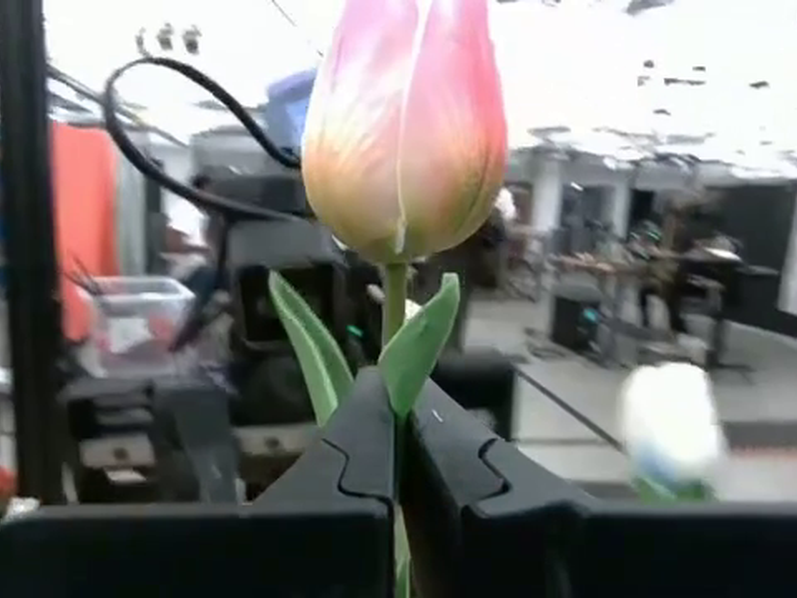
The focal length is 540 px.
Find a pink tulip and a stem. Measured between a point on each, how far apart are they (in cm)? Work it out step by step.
Pink tulip: at (404, 140), depth ≈ 9.0 cm
Stem: at (396, 271), depth ≈ 10.4 cm
Gap across the image ≈ 2.1 cm
Depth gap = 10.4 - 9.0 = 1.4 cm
Total distance = sqrt(gap across the image^2 + depth gap^2) = sqrt(2.1^2 + 1.4^2) = 2.5 cm
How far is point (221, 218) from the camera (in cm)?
26.7
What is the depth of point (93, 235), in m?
4.34
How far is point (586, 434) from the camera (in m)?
3.25
